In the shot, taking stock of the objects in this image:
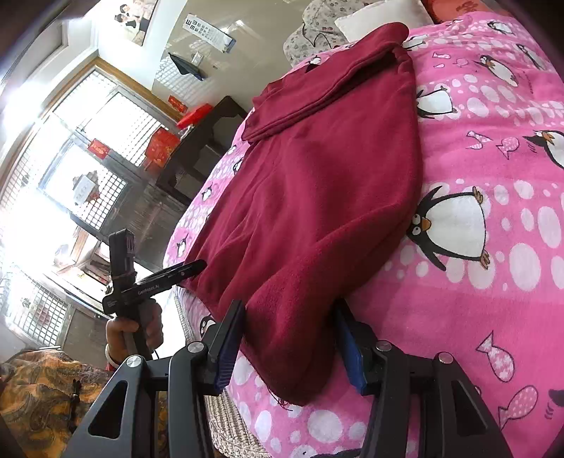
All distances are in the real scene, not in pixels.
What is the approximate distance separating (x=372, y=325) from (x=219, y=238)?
0.241 meters

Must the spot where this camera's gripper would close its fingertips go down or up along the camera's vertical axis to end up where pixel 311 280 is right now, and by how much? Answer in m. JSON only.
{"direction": "up", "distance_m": 0.023}

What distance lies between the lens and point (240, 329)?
0.103m

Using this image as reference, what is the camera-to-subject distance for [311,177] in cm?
15.5

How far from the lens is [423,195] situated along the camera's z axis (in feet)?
0.347

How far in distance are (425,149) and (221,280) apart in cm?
20.4

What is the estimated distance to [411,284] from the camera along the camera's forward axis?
3.61 inches

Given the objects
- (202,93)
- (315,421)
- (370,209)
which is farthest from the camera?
(202,93)

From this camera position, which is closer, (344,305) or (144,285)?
(344,305)

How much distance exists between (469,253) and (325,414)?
4.16 inches

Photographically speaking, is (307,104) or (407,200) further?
(307,104)

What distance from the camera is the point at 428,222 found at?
0.098 meters

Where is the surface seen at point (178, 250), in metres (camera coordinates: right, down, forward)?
(-0.234, 0.002, 0.451)

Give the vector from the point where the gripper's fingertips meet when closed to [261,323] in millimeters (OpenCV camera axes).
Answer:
(-12, 2, -19)

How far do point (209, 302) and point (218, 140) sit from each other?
259.4 cm

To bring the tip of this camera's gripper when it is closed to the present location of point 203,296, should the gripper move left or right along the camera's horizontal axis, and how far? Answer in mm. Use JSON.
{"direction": "left", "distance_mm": 81}

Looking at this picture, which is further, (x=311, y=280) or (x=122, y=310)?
(x=122, y=310)

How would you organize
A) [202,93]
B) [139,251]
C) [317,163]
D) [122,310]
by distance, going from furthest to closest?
[139,251] → [202,93] → [122,310] → [317,163]

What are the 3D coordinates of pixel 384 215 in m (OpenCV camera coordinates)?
(0.051, -0.018, 0.101)

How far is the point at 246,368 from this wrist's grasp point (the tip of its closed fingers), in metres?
0.062

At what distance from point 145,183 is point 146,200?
0.194 metres

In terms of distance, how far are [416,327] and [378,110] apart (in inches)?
7.22

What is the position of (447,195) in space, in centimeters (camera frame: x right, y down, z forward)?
(9.2, -3.1, 9.4)

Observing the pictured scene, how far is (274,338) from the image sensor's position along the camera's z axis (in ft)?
0.327

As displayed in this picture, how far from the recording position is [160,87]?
167.4 cm

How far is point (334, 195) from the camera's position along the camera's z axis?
138 millimetres

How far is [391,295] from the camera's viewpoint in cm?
9.8
